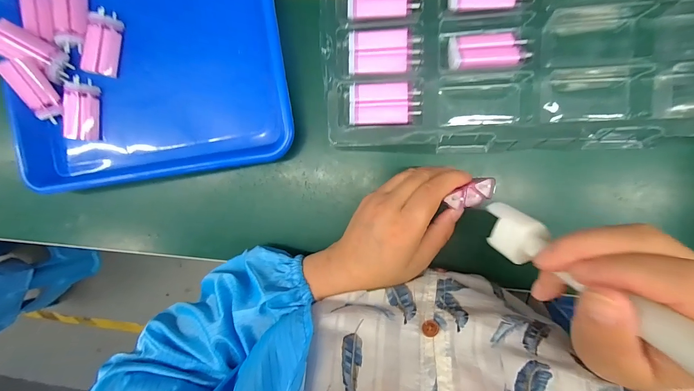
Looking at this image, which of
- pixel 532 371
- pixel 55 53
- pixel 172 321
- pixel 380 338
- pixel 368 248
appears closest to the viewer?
pixel 532 371

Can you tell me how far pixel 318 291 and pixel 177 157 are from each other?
0.754 ft

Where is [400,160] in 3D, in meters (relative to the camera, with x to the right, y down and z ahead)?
(0.057, -0.037, 0.324)

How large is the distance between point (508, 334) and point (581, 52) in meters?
0.281

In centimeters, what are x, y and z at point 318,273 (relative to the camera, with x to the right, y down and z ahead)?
(-2.7, 7.4, 28.9)

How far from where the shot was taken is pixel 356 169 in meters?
0.331

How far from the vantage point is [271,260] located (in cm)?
30.8

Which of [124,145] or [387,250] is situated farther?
[124,145]

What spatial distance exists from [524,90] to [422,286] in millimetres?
215

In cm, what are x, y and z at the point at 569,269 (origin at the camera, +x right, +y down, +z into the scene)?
(11.5, 3.8, 15.8)

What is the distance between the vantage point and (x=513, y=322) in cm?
22.4

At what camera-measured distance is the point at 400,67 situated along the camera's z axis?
305 mm

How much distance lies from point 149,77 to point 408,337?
15.68 inches

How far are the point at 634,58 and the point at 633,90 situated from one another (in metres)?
0.030

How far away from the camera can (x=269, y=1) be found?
0.303 metres

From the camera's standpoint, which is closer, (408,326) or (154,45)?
(408,326)

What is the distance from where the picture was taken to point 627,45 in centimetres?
28.9

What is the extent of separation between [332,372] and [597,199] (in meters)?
0.443

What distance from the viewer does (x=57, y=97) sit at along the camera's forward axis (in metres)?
0.363

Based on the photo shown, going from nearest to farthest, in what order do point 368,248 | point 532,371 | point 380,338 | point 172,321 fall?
point 532,371 < point 380,338 < point 368,248 < point 172,321

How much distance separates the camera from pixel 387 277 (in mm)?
255

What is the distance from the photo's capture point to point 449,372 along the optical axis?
0.206m

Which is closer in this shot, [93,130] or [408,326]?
[408,326]
